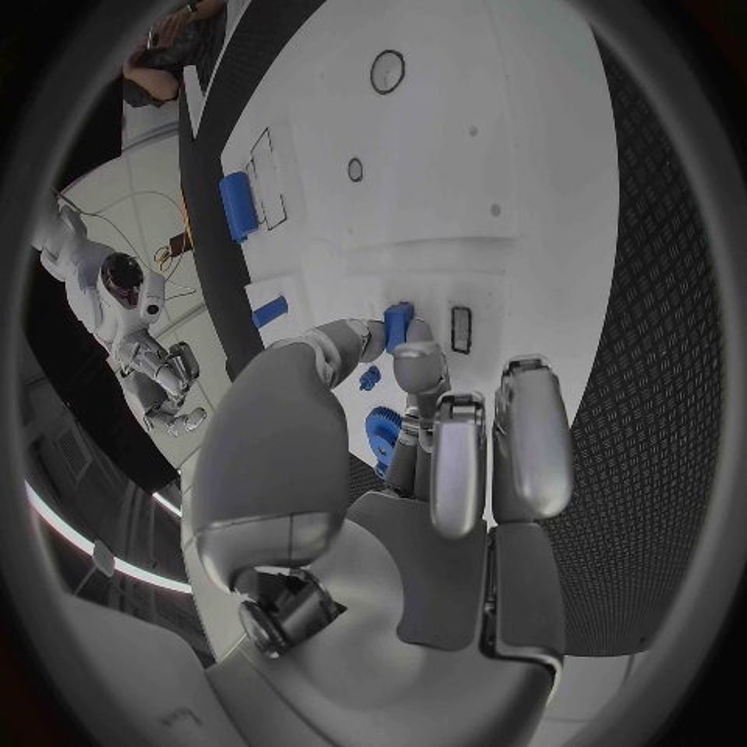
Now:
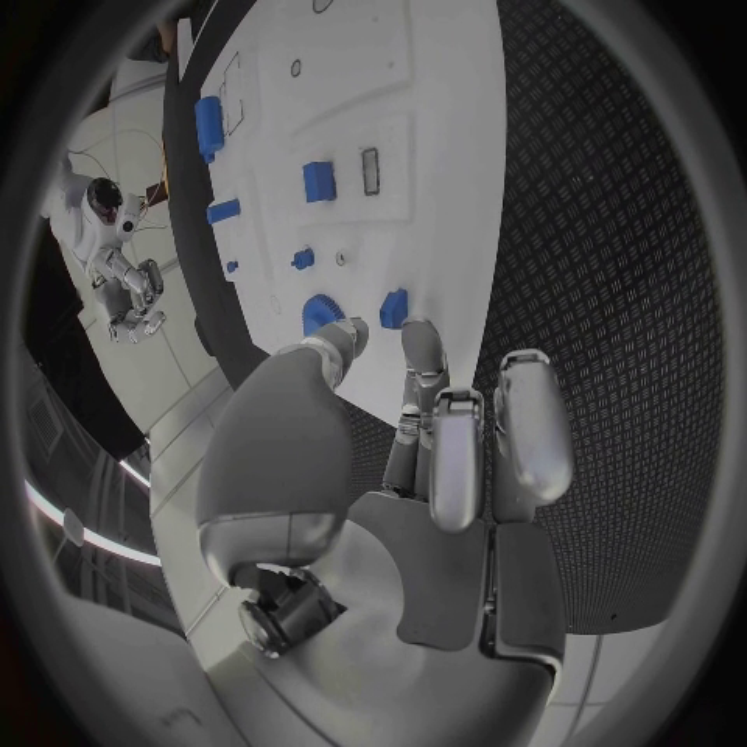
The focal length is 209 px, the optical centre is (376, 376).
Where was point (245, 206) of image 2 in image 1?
[292, 304]
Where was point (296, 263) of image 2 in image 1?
[363, 385]
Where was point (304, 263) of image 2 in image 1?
[371, 384]
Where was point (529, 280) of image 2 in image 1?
[594, 430]
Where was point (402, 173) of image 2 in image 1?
[497, 342]
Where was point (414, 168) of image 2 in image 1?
[508, 333]
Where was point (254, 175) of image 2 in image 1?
[302, 275]
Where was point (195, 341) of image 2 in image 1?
[225, 382]
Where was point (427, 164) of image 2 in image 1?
[521, 332]
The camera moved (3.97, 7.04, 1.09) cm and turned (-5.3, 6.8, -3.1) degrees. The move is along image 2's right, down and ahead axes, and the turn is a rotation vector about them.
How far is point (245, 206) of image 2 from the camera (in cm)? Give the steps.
Match in image 1: (292, 304)
Lens distortion: too large to triangulate
Depth by eye ≈ 17.6 cm
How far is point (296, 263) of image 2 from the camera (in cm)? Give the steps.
Match in image 1: (363, 385)
Lens distortion: too large to triangulate
Depth by eye ≈ 16.8 cm
